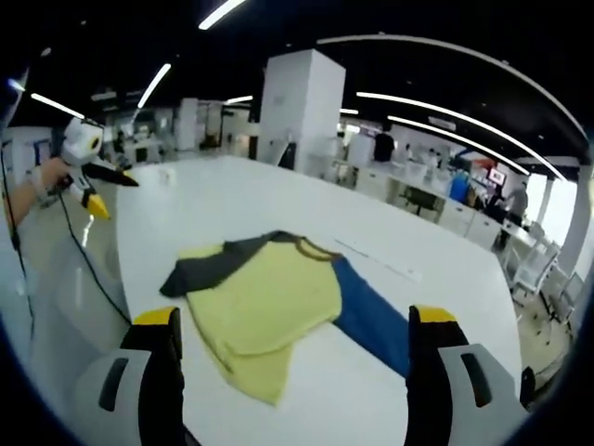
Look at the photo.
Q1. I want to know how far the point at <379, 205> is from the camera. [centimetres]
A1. 98.1

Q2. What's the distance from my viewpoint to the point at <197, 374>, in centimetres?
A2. 19.7

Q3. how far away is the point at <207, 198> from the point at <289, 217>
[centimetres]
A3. 37.1

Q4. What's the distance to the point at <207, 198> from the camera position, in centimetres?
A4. 78.3

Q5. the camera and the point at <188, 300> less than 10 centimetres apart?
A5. no

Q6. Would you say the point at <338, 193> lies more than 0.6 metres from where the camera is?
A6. yes

